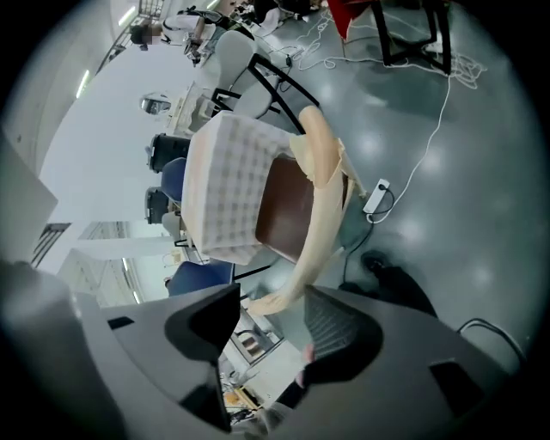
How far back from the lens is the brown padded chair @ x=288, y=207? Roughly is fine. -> 522 millimetres
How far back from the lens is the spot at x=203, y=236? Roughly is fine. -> 532 millimetres
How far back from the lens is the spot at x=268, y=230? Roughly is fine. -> 591 millimetres
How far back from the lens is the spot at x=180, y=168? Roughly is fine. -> 1132 millimetres
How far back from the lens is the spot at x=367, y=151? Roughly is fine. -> 598 millimetres
